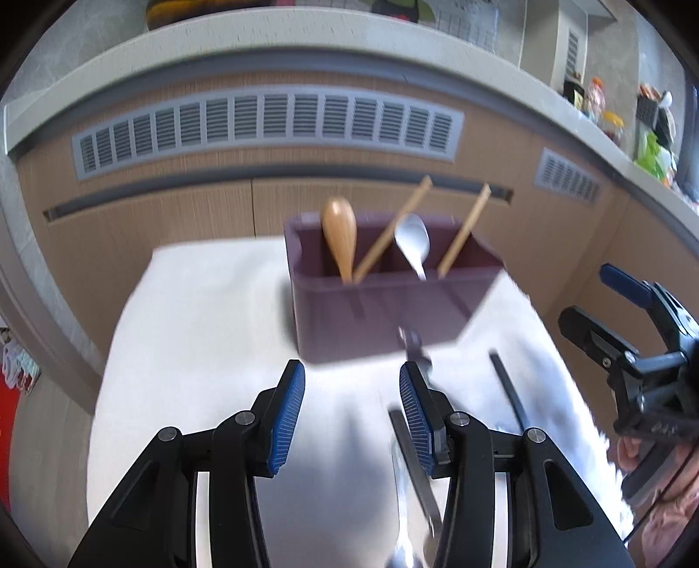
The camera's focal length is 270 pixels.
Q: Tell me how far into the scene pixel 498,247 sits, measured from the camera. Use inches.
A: 18.9 inches
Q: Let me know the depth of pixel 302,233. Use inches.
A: 8.4 inches
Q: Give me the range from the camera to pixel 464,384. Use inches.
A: 9.4 inches
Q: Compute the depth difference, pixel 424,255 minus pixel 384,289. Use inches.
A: 2.5 inches
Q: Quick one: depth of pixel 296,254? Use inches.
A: 7.3 inches
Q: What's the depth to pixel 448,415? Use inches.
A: 3.1 inches
